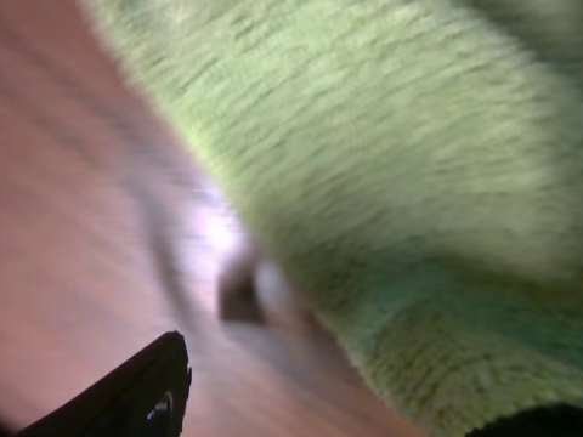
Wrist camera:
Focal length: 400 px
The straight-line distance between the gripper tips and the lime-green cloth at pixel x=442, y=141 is 6 centimeters.
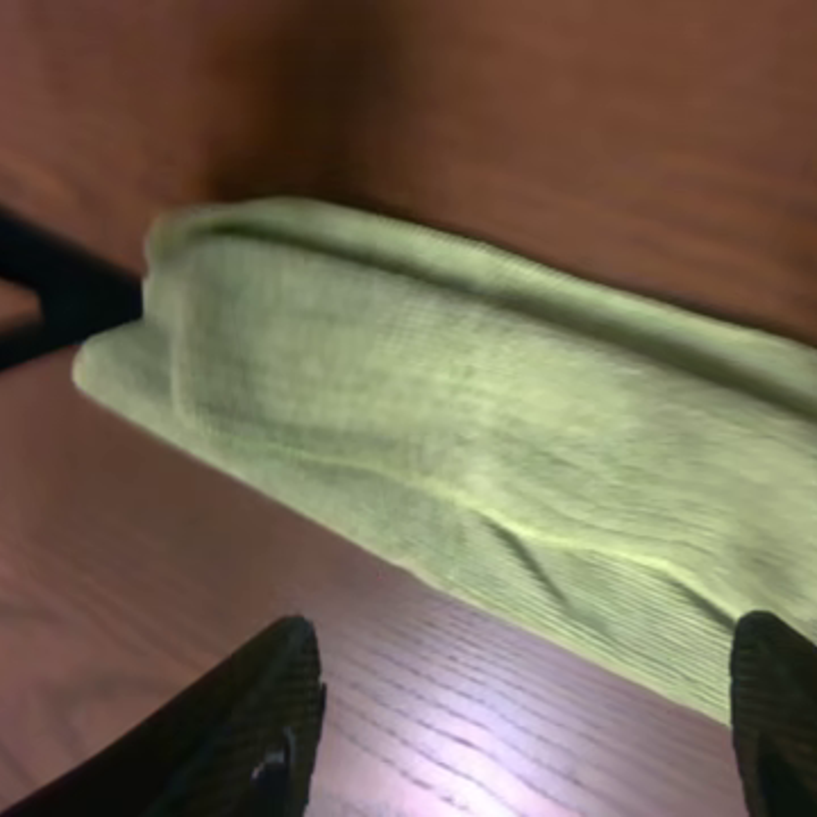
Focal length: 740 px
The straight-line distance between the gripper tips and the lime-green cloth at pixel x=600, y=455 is 16 centimeters.
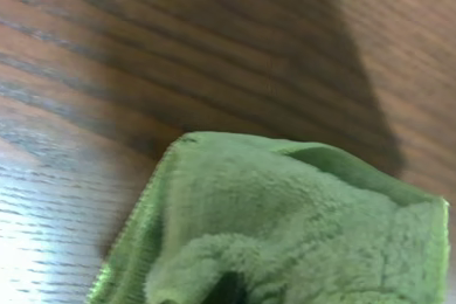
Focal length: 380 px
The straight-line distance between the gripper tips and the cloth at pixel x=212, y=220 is 4 centimeters.
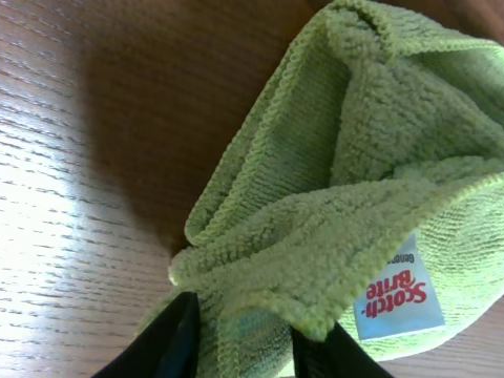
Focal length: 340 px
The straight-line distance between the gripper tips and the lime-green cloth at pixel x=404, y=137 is 7 centimeters.
